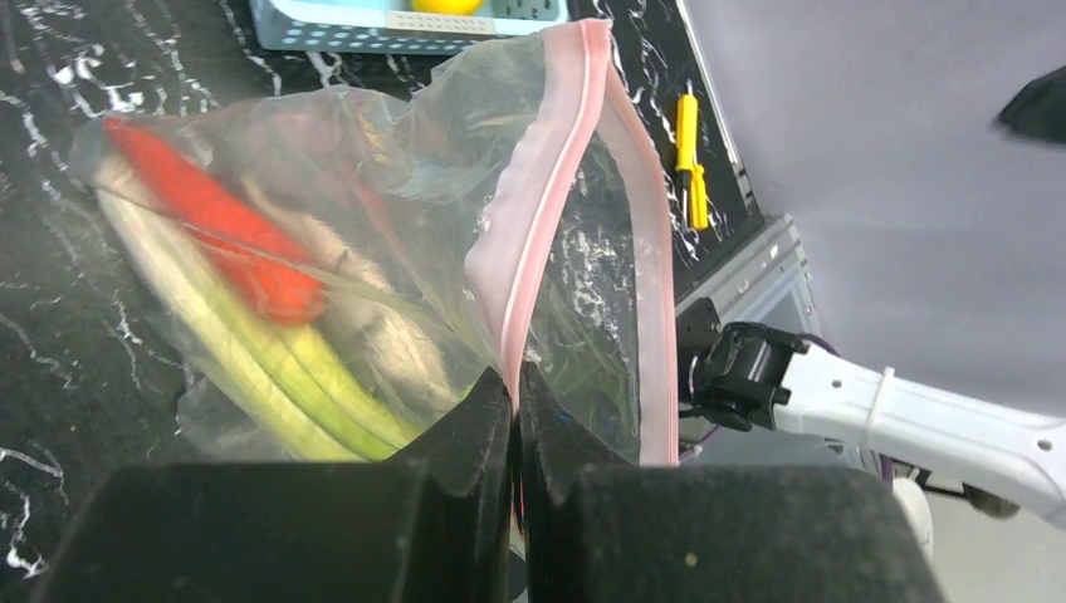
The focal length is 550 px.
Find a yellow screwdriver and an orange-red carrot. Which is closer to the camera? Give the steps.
Yellow screwdriver: at (690, 170), depth ≈ 57.8 cm
Orange-red carrot: at (238, 235), depth ≈ 30.1 cm
Depths: 30.1 < 57.8
Closer to the camera: orange-red carrot
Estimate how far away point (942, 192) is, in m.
0.548
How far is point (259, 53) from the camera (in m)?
0.364
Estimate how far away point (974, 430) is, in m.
0.355
